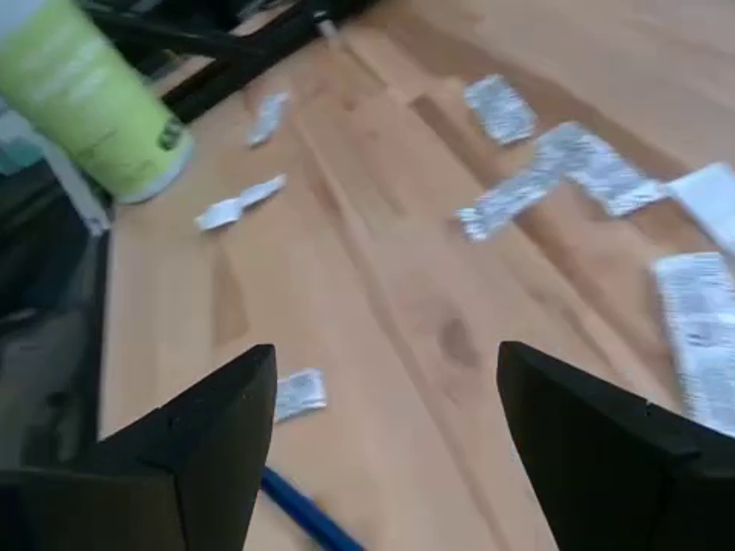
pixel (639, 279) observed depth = 247 mm
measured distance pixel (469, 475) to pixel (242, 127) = 421 mm
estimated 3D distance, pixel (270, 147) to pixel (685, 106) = 328 mm
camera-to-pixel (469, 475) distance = 228 mm
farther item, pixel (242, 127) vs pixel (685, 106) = pixel (242, 127)
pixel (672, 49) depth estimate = 323 mm
